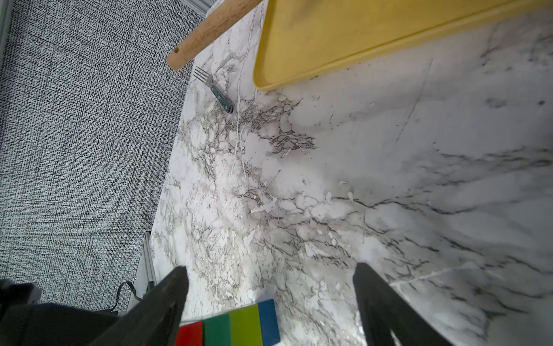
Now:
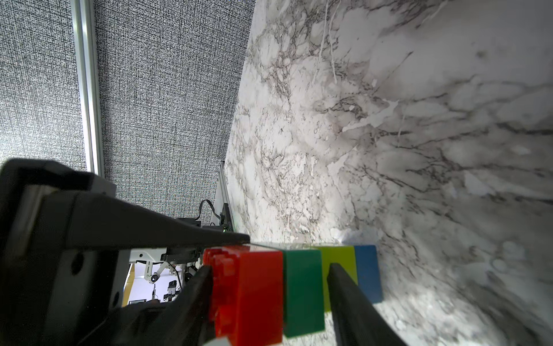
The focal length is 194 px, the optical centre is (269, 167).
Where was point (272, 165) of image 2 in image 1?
[202, 237]
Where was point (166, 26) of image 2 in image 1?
[91, 102]
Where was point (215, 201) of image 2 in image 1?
[136, 281]
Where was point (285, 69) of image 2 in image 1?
[211, 156]
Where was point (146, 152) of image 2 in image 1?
[41, 233]
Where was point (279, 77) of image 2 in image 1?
[207, 160]
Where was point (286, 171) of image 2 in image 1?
[213, 243]
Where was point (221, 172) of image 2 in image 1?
[146, 245]
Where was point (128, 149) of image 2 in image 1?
[13, 232]
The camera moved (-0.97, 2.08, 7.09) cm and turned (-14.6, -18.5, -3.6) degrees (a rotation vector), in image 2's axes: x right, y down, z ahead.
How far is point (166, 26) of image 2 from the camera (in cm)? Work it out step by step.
Same point in image 1: (91, 102)
Lens distortion: small, but non-square pixels can throw off triangulation
Estimated depth ≈ 54.2 cm
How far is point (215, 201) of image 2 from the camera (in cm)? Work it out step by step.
Same point in image 1: (136, 281)
Lens distortion: small, but non-square pixels can throw off triangulation
Estimated depth ≈ 78.2 cm
